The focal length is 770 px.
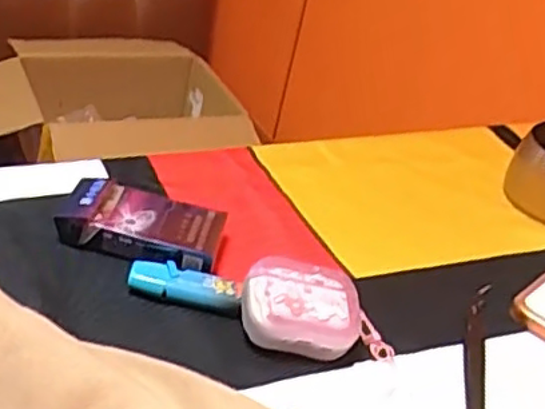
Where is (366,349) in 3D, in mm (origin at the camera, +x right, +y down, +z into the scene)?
(52, 83, 445)

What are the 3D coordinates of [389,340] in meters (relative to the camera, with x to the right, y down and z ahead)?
(0.066, 0.079, 0.459)

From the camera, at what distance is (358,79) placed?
158.8 centimetres

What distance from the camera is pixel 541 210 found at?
0.621 metres

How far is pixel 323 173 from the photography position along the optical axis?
2.034 feet

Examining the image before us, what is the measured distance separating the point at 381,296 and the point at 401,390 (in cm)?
8.2

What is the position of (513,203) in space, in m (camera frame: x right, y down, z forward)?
(0.181, 0.001, 0.629)

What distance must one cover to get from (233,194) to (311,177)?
0.260 ft

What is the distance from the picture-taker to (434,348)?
0.469 meters

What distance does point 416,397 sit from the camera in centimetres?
42.8

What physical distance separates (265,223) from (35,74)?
700 mm

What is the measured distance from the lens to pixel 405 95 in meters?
1.672

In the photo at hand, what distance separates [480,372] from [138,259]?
0.208m

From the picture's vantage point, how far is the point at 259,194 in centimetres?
55.8

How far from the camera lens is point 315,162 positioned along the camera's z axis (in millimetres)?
630

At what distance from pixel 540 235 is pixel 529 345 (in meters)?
0.132

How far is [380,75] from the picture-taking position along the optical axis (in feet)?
5.336

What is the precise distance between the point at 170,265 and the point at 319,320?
97mm
